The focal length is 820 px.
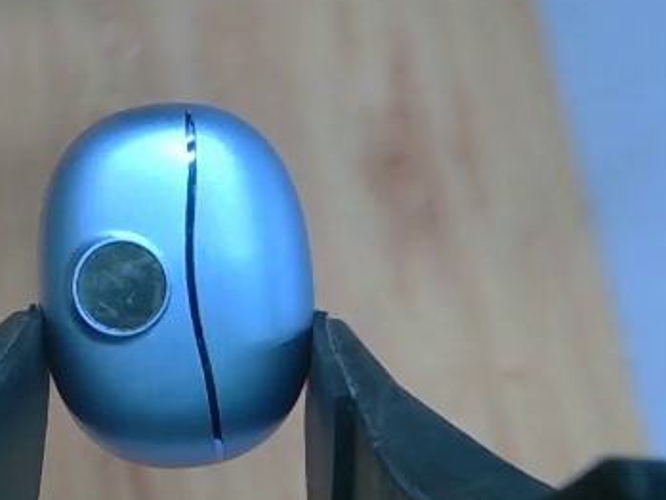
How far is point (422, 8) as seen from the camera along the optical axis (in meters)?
0.533

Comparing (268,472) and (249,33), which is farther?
(249,33)

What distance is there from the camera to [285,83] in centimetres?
45.7

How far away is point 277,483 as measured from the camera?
1.308 ft

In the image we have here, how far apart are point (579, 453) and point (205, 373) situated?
432 mm

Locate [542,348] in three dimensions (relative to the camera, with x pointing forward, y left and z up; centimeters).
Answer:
(52.1, -12.3, -5.9)

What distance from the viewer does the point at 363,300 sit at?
454 mm

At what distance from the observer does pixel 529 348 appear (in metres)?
0.514

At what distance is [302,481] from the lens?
0.406 m

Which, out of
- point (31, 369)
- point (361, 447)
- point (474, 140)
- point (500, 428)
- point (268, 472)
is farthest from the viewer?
point (474, 140)

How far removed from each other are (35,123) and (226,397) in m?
0.280

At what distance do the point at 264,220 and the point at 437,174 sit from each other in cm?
38.0

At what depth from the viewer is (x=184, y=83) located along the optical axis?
420mm

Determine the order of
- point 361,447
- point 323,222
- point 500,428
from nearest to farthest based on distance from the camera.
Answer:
point 361,447 → point 323,222 → point 500,428

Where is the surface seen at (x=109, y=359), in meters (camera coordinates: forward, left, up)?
(0.129, 0.036, -0.018)

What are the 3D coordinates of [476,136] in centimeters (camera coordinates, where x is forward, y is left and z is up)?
(53.2, -8.7, 7.1)

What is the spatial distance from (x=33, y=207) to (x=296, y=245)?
256 millimetres

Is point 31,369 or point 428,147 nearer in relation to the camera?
point 31,369

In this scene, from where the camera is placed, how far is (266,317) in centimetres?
13.2

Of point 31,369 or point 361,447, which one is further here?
point 31,369

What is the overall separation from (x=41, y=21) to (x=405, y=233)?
0.757ft

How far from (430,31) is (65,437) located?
0.339 m

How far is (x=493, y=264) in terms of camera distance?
0.514 meters
